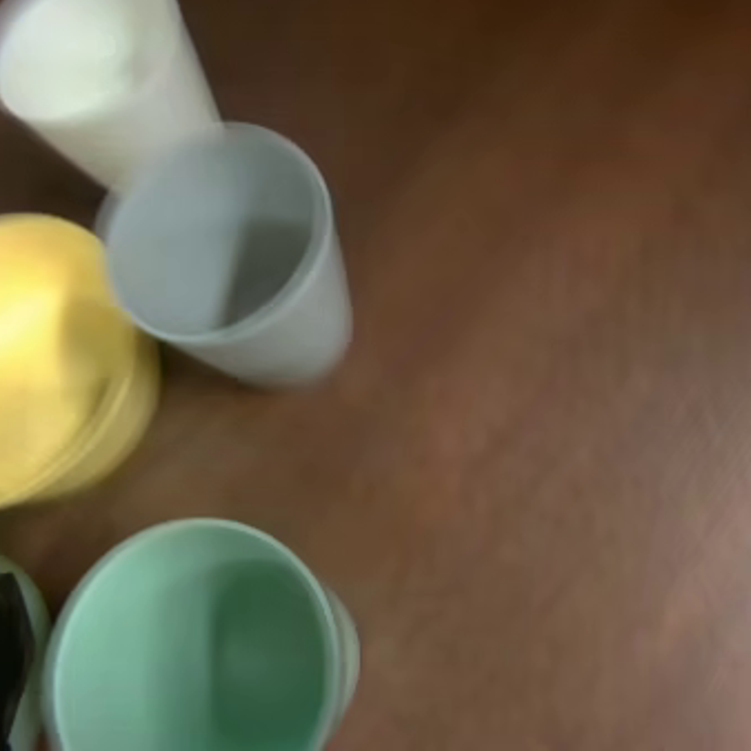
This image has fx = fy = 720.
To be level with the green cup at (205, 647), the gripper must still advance 11.5 cm.
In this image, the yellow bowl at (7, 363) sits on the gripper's left.
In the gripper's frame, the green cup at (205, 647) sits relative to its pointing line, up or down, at 13.0 cm down.
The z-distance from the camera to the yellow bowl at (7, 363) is 32.2 cm.
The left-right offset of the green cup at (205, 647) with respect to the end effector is 6.0 cm to the left.
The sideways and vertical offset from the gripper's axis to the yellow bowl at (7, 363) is 16.6 cm to the left and 6.9 cm down.
